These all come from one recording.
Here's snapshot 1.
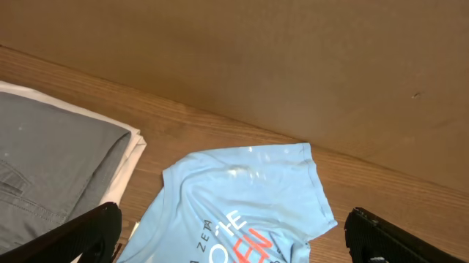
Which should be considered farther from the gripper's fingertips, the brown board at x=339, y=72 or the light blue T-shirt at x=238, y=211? light blue T-shirt
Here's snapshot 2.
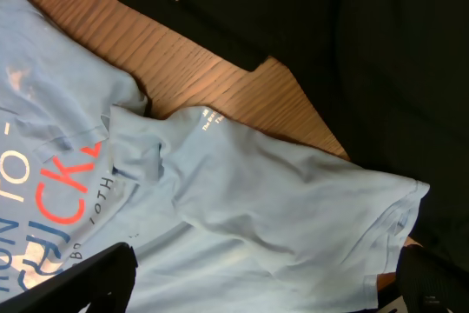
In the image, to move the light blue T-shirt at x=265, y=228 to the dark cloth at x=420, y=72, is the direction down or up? up
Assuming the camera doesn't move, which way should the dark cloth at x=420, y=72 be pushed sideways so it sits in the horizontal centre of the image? left
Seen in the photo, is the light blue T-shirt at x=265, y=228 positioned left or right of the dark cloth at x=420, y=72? left
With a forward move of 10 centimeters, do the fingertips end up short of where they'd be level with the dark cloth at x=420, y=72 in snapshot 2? yes
